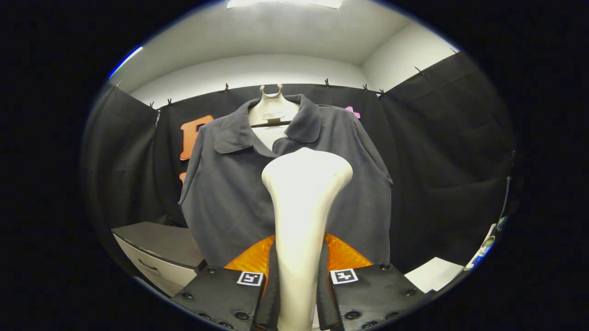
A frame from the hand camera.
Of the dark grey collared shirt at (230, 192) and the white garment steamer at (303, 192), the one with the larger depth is the dark grey collared shirt.
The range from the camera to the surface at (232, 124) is 29 centimeters.
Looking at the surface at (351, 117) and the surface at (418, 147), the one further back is the surface at (418, 147).
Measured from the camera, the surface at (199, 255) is 28 centimeters away.
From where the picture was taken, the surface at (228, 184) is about 26 centimeters away.
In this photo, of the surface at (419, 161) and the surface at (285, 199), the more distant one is the surface at (419, 161).
